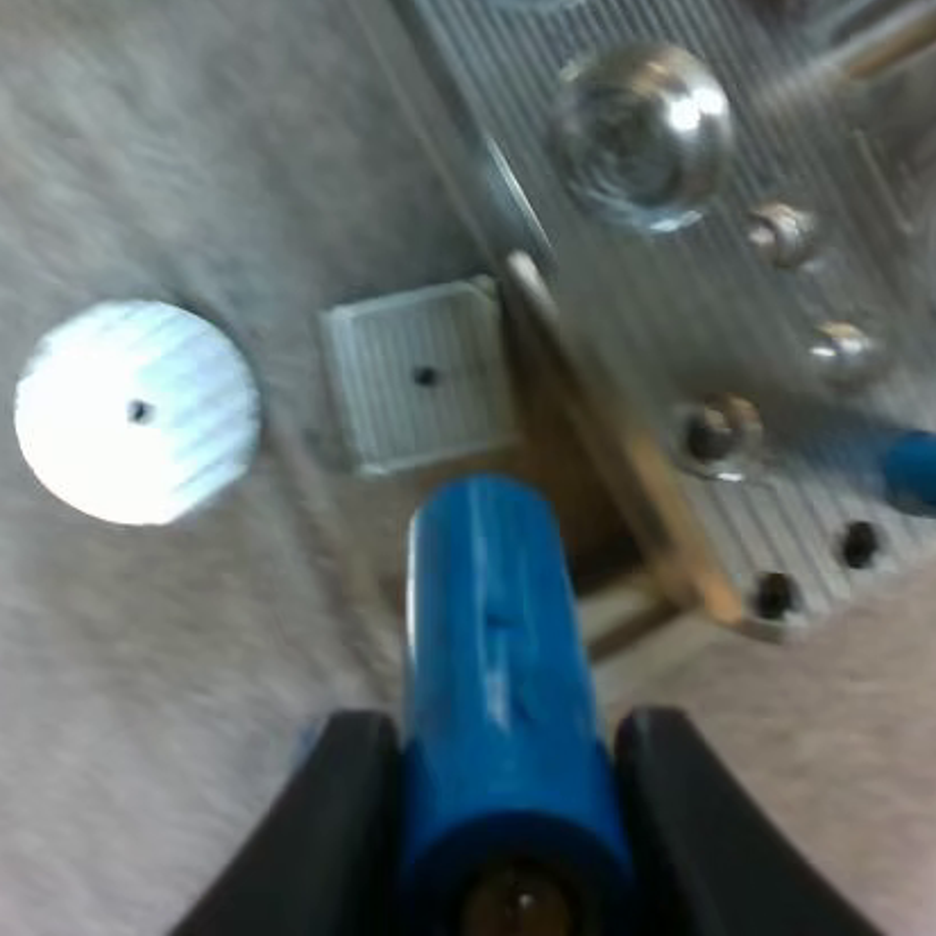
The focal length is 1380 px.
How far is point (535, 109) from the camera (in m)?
0.290
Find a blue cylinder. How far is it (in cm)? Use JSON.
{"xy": [508, 767], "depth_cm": 9.4}
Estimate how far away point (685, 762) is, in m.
0.093
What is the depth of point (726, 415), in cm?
29.5
